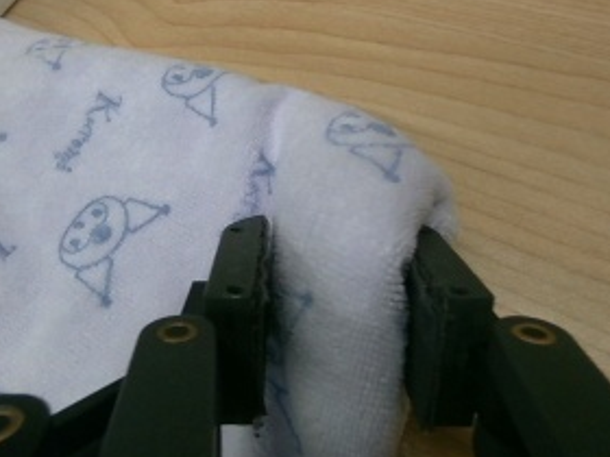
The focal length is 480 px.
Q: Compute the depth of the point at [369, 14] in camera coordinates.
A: approx. 15.4 cm
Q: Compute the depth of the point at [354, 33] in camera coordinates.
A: approx. 15.2 cm
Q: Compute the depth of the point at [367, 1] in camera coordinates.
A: approx. 15.7 cm
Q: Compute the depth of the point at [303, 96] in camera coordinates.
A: approx. 9.8 cm
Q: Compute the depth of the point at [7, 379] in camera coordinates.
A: approx. 8.4 cm
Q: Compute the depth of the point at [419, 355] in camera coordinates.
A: approx. 7.5 cm
